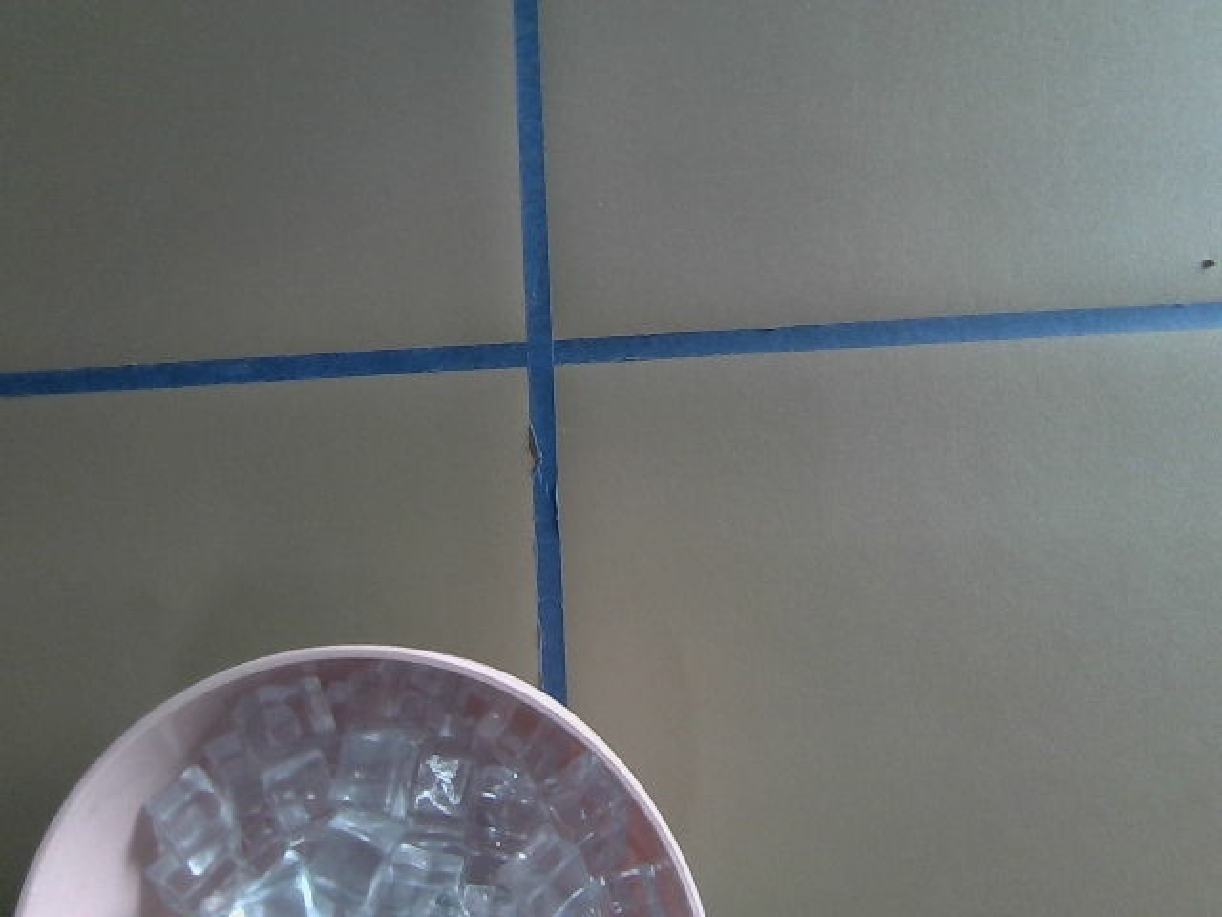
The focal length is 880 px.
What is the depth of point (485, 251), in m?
0.354
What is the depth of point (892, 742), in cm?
34.0
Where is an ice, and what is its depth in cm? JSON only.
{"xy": [380, 822], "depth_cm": 28.1}
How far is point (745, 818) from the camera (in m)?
0.340
